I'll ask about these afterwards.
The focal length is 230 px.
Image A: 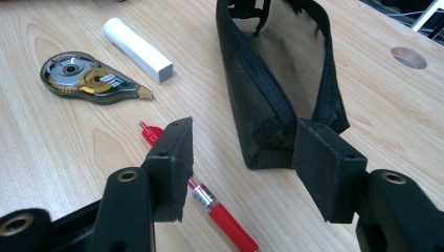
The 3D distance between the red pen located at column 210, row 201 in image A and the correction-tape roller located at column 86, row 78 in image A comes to 156 millimeters.
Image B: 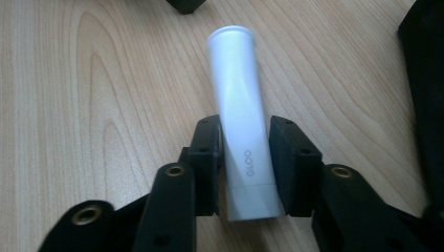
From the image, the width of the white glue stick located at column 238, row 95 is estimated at 18 millimeters.
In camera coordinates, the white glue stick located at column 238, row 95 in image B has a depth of 93 millimeters.
